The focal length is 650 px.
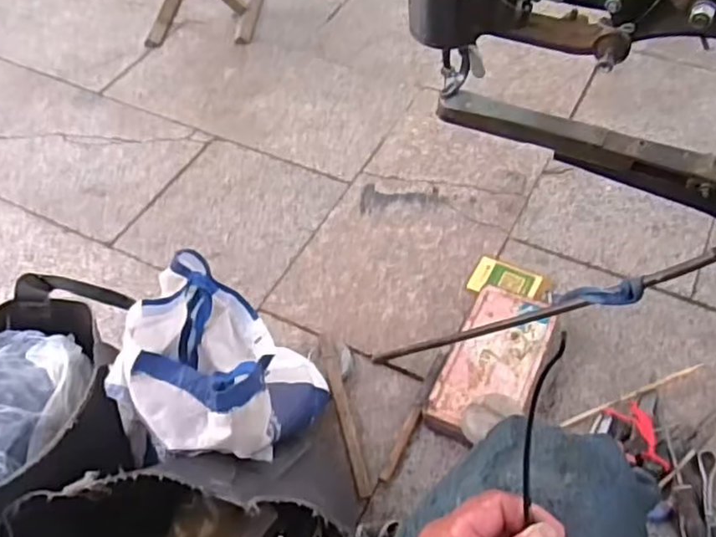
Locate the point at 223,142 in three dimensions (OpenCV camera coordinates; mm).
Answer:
(-234, -223, 1183)

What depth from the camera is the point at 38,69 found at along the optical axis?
131.8 centimetres

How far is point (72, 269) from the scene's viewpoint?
3.418ft

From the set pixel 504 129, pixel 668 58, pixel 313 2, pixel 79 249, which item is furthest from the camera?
pixel 313 2

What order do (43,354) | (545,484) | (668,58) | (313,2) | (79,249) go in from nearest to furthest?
(545,484) < (43,354) < (79,249) < (668,58) < (313,2)

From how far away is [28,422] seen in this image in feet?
2.129

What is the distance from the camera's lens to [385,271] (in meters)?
1.005

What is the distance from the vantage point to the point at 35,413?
25.83 inches

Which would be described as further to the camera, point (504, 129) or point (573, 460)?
point (504, 129)

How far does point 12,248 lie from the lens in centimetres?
107.0

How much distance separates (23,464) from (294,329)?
41.0 centimetres

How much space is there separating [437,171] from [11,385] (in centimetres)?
71.1

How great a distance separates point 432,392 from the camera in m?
0.841

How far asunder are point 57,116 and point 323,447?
82.0cm

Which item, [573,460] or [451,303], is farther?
[451,303]

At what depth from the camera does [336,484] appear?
0.816 m

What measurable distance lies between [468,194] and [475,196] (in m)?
0.012

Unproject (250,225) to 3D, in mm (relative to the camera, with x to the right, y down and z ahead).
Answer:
(-171, -69, 1075)

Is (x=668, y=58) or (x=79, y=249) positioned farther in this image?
(x=668, y=58)

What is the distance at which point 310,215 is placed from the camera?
107.9 centimetres

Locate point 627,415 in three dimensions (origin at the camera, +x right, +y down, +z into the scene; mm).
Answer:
(345, 188, 807)

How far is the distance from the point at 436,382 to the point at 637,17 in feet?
1.799

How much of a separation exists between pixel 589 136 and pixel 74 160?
3.112ft
